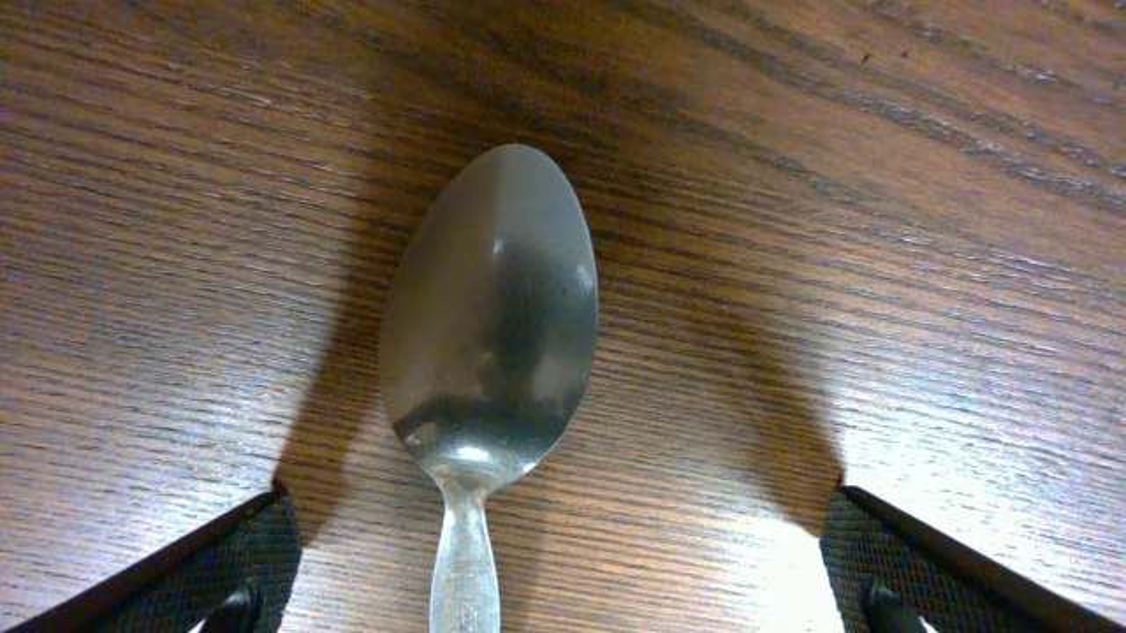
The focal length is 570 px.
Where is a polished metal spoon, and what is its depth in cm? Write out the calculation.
Position in the image: (489, 319)
Opposite edges: (380, 363), (573, 412)
Apparent size = sqrt((573 - 380)^2 + (412 - 363)^2) = 199 px
Real size: about 2.6 cm
Distance from the camera = focal length * real size / apparent size = 570 * 2.6 / 199 = 7.4 cm
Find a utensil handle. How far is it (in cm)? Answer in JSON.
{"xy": [463, 589], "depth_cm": 8.5}
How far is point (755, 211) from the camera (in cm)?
7.8
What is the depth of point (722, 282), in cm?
8.2
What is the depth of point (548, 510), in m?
0.096
